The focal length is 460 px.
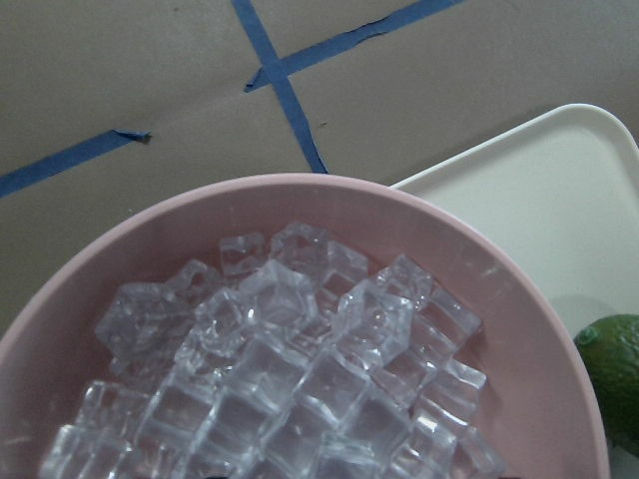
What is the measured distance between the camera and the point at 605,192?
0.267 meters

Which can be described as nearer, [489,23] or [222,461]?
[222,461]

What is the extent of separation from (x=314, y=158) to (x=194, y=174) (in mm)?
64

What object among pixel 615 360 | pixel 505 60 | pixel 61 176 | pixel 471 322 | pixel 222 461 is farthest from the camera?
pixel 505 60

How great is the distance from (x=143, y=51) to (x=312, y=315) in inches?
6.74

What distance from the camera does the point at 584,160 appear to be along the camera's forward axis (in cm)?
26.7

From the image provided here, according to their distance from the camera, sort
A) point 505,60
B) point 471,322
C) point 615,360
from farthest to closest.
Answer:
point 505,60 > point 615,360 > point 471,322

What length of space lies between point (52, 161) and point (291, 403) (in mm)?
173

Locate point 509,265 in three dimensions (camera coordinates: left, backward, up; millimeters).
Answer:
(-62, -152, -9)

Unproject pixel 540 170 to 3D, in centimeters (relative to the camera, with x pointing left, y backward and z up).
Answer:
(-12.5, -26.3, 3.9)

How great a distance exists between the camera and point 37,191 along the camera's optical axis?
23.4 centimetres

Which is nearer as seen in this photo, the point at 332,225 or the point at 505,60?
the point at 332,225

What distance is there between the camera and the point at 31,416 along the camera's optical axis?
6.19 inches

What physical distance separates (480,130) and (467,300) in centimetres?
12.0

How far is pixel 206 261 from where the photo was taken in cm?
18.8

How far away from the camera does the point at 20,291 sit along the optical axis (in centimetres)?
22.9

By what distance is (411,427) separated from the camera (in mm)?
182

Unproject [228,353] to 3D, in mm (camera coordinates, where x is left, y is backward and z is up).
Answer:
(36, -178, -45)

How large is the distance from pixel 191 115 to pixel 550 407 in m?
0.214

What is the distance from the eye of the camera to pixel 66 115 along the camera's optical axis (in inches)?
9.38

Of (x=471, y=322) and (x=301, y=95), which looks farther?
(x=301, y=95)

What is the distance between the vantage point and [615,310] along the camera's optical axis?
0.859ft

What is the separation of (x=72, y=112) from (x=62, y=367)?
5.47 inches
